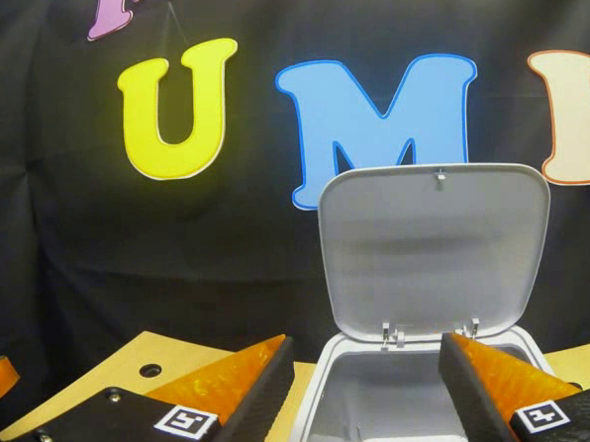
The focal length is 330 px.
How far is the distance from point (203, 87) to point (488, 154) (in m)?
0.535

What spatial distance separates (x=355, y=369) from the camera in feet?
0.943

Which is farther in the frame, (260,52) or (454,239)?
(260,52)

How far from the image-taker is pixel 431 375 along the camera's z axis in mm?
274

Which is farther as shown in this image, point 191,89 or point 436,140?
point 191,89

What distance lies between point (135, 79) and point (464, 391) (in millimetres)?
737

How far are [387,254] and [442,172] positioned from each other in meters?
0.092

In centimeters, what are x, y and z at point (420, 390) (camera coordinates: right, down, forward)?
(12.7, 22.0, 28.6)

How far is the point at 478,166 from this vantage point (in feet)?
0.685

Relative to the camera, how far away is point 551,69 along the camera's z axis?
0.356 m

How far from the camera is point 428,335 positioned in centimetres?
27.1

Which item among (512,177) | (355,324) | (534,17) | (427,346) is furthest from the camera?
(534,17)

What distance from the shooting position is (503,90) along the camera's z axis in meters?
0.404

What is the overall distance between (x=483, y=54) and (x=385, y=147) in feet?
0.868

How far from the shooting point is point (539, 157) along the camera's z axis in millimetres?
416

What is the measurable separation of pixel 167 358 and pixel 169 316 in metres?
0.126

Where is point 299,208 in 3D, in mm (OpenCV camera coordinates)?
(8, -26, 570)

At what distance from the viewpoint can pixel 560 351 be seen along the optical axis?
17.17 inches

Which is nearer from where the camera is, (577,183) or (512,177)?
(512,177)

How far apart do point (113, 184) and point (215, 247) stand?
29.8 cm

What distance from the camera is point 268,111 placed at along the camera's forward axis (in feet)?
1.742

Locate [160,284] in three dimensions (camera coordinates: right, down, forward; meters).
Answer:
(-0.328, 0.169, 0.695)

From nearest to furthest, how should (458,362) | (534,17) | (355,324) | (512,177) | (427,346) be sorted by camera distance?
(458,362) < (512,177) < (427,346) < (355,324) < (534,17)
